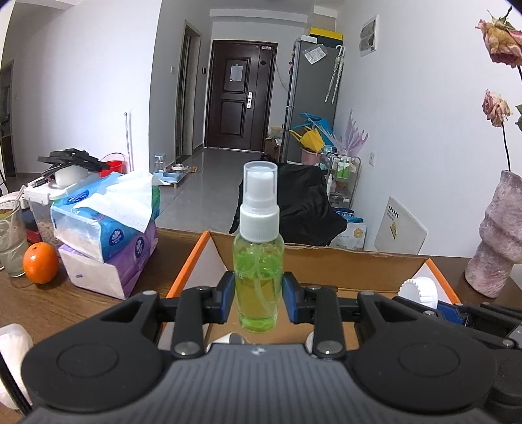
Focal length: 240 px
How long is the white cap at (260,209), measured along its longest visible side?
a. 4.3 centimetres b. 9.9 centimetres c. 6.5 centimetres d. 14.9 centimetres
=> a
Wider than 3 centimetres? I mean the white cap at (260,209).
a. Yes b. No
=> b
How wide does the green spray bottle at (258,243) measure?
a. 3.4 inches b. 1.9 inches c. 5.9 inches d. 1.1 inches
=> d
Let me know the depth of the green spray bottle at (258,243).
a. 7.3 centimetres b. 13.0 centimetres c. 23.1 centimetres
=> b
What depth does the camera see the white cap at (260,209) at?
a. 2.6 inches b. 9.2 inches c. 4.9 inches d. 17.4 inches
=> c
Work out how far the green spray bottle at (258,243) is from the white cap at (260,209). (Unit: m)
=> 0.019 metres.
